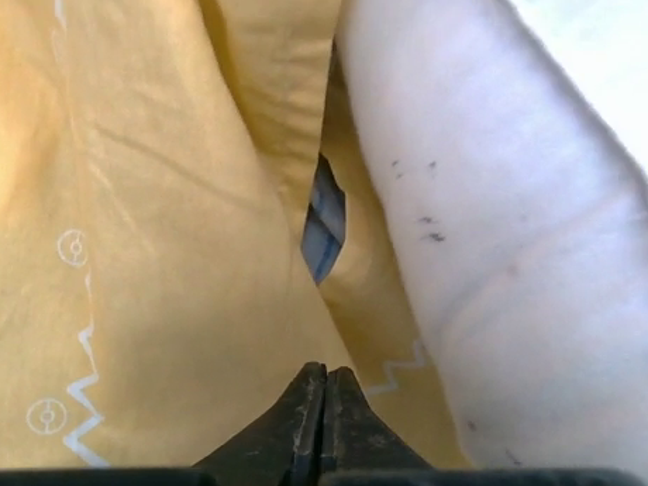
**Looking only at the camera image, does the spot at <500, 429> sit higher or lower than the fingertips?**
lower

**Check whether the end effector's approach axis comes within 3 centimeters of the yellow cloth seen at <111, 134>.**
no

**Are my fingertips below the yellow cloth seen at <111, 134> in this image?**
yes

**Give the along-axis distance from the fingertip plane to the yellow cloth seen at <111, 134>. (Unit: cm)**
roughly 3.0 centimeters

